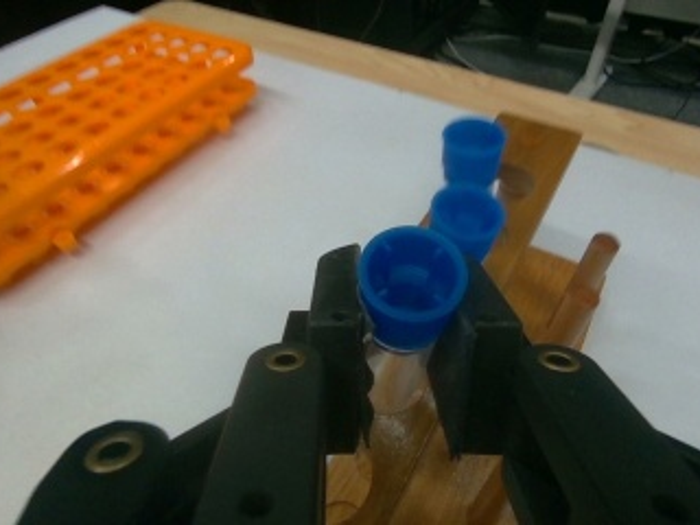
The camera sees the tube at <410, 285> at a depth of 3.5 inches.
The depth of the spot at pixel <646, 219> is 10.9 inches.
Looking through the camera, the spot at pixel <281, 51> is about 19.2 inches away.
Checking the spot at pixel <263, 99> against the spot at pixel <228, 353>, the farther from the camera turns out to be the spot at pixel <263, 99>.
From the lens, the spot at pixel <342, 149> is about 13.2 inches away.
From the viewpoint of this photo, the spot at pixel <134, 29> is 14.9 inches away.
Going straight from the tube at <410, 285> to the spot at pixel <666, 97> covers 70.7 inches.
From the viewpoint of this photo, the spot at pixel <666, 97> is 58.9 inches away.
